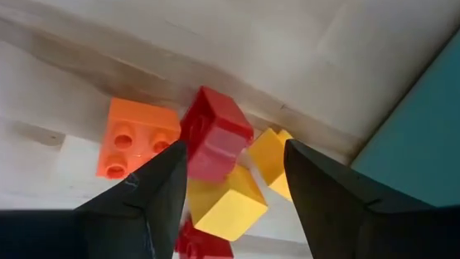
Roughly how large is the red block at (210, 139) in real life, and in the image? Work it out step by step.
True span ≈ 4.2 cm
Endpoints: (189, 177), (234, 100)
Span in the image = √((234 − 189)² + (177 − 100)²) = 89 px
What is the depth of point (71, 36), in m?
0.111
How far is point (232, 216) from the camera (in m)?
0.140
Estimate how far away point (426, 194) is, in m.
0.130
